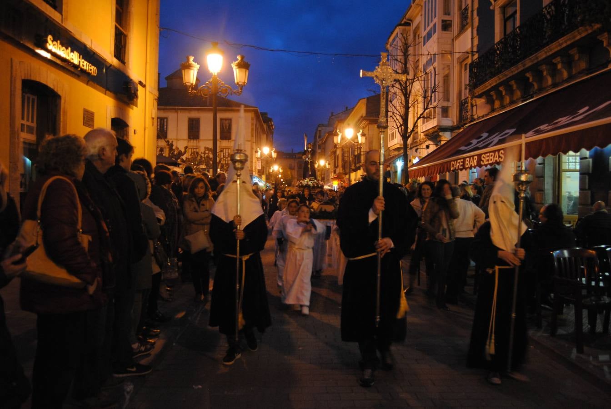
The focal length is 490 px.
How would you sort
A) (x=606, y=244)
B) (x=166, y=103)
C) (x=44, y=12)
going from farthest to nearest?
1. (x=166, y=103)
2. (x=44, y=12)
3. (x=606, y=244)

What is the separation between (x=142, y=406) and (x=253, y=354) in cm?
158

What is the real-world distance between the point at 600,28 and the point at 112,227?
11305 mm

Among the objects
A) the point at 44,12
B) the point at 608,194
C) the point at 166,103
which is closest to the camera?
the point at 44,12

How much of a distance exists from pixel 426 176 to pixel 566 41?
4663mm

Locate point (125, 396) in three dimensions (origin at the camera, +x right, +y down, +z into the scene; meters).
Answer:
(-1.48, 1.59, 4.02)

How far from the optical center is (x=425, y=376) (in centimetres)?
467

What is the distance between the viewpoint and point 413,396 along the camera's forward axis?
4.20m

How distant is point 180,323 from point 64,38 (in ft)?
22.5

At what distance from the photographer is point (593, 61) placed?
11.9 meters

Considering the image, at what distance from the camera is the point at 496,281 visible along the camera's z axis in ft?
15.4

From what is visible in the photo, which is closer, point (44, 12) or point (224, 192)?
point (224, 192)

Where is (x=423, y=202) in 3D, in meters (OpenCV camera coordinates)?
(2.37, -0.05, 9.82)

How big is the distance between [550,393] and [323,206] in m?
6.99

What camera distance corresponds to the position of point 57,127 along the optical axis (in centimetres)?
996

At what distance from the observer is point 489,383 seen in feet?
14.8

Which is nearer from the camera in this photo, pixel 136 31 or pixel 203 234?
pixel 203 234

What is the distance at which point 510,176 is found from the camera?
15.1 feet

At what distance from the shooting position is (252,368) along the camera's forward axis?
4859 mm

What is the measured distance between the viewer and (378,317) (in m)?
4.70

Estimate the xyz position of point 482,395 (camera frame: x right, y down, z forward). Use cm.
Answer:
(154, 166, 425)

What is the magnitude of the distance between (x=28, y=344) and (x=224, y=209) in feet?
7.85

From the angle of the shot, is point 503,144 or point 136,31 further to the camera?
point 136,31
